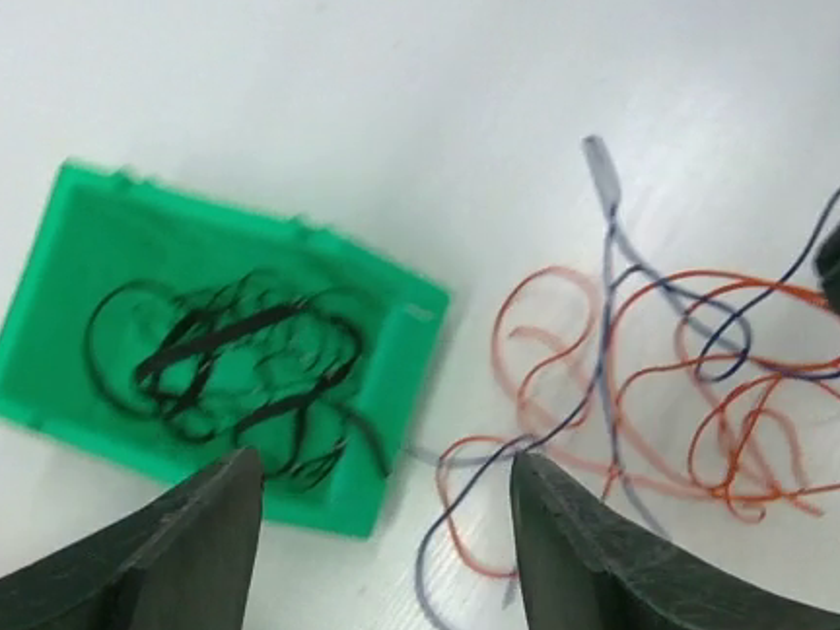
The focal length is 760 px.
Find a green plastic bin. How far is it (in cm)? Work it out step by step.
Position in the image: (125, 244)
Edge pixels: (22, 276), (410, 414)
Size in the image = √((410 - 22)² + (414 - 276)²) = 412 px
True size ≈ 18.3 cm
Distance = focal length × true size / size in the image = 760 × 18.3 / 412 = 33.8 cm
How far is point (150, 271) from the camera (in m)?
0.384
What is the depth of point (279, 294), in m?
0.372
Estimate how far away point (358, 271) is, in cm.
32.6
